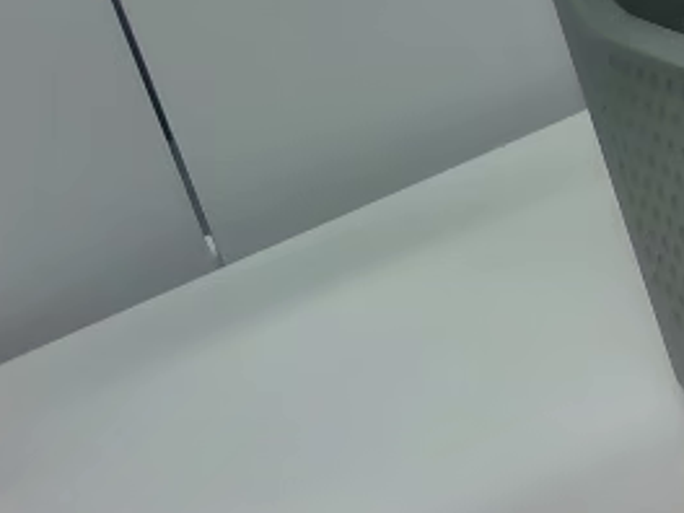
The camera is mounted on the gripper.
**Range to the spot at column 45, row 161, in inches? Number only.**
32.7

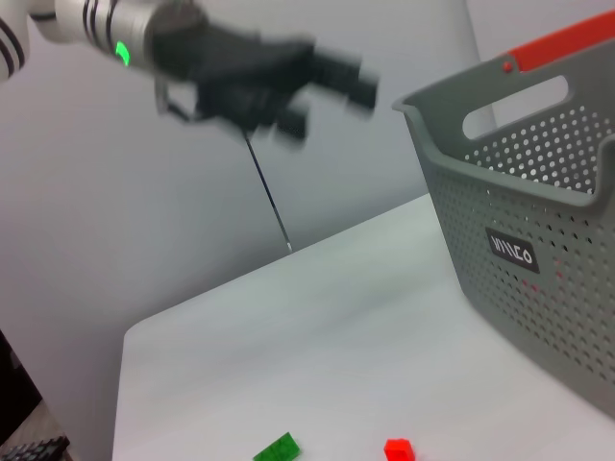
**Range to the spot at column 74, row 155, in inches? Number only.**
29.9

